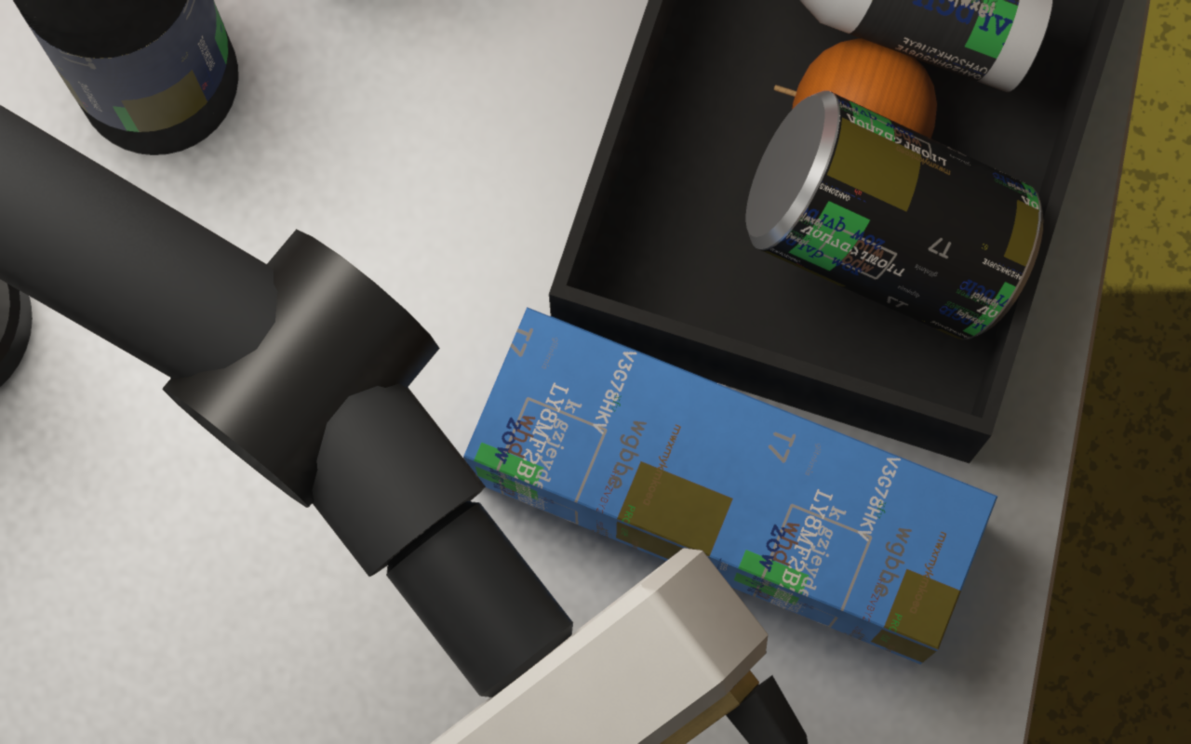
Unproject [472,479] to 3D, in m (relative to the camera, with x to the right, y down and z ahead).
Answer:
(-0.041, 0.036, 0.953)

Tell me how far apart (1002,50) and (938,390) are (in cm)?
15.9

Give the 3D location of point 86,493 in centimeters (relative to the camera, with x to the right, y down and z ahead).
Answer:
(-23.1, 5.5, 129.2)

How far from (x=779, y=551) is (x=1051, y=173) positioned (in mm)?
216

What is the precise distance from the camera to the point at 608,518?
1.228 meters

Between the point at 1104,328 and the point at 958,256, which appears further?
the point at 1104,328

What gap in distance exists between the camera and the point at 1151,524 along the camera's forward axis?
2234 millimetres

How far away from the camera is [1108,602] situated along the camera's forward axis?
2222 mm

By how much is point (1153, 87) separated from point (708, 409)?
3.848 ft

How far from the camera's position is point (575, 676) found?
0.924 m

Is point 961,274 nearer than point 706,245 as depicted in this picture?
Yes

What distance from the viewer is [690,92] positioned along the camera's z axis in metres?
1.325

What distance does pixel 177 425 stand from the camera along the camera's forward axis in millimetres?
1298

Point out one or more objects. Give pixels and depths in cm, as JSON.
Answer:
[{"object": "box", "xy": [729, 485], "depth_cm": 122.2}]

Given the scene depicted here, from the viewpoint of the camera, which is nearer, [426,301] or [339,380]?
[339,380]

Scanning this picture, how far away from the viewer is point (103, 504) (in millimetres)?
1291

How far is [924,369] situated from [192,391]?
0.460 metres

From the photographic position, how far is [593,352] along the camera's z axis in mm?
1233
